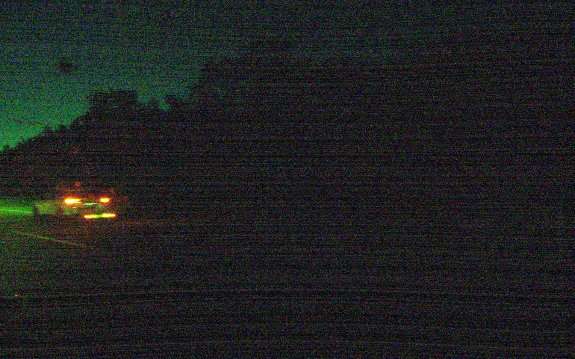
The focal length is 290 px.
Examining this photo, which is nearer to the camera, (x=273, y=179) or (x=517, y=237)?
(x=517, y=237)

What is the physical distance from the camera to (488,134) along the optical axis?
16407 mm

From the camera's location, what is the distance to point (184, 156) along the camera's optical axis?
3533cm

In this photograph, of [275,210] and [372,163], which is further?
[372,163]

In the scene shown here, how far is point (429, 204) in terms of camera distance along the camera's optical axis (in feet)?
41.1

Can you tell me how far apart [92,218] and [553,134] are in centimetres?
2276

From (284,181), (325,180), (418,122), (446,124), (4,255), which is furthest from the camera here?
(418,122)

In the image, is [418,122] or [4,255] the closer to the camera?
[4,255]

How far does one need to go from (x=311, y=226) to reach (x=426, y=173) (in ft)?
23.6

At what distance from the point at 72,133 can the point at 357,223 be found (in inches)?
3321

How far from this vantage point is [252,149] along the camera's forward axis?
26.8 meters

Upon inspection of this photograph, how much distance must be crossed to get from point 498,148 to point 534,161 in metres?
3.88

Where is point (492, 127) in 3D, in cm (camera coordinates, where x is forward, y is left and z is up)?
(1665, -1161, 312)

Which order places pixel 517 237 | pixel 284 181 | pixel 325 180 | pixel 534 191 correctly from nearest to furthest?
pixel 517 237
pixel 534 191
pixel 325 180
pixel 284 181

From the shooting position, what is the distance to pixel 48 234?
964 centimetres

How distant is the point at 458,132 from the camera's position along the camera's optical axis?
18.1m

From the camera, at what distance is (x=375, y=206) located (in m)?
13.9

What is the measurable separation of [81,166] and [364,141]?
147ft

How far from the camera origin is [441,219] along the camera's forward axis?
10.7 meters

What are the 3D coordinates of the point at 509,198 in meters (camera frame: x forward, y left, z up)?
(11.66, -8.79, -0.51)

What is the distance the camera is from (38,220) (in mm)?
13805

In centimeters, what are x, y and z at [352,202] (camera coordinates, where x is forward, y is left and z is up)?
(1477, -323, -84)

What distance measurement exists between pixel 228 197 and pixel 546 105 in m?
19.1
